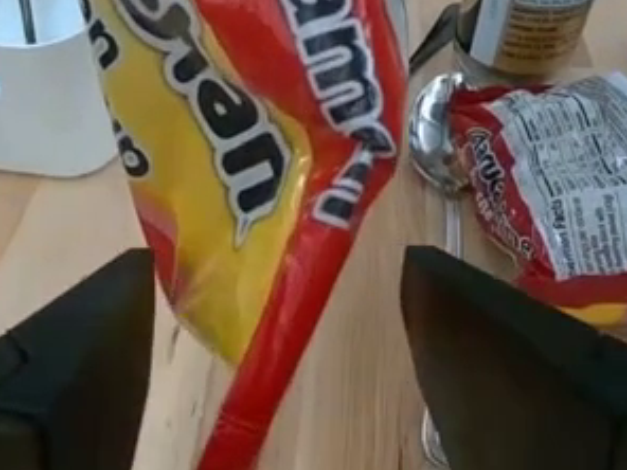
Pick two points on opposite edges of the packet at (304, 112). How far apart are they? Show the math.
Physical span ≈ 4.0 cm
Edges: (122, 151), (404, 92)
Apparent span = sqrt((404 - 122)^2 + (151 - 92)^2) = 288 px
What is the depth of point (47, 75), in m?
0.274
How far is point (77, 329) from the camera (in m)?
0.075
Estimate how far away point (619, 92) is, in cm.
26.6
